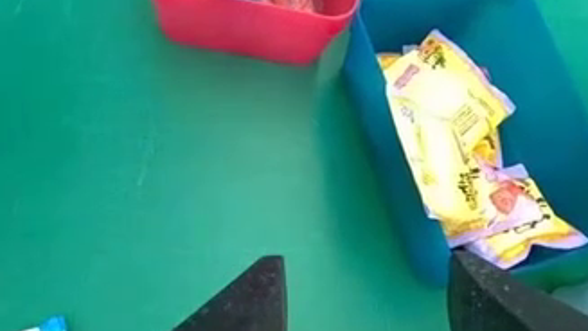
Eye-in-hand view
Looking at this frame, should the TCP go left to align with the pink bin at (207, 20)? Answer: Yes.
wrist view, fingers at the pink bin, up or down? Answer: Up.
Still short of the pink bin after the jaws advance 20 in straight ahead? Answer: No.
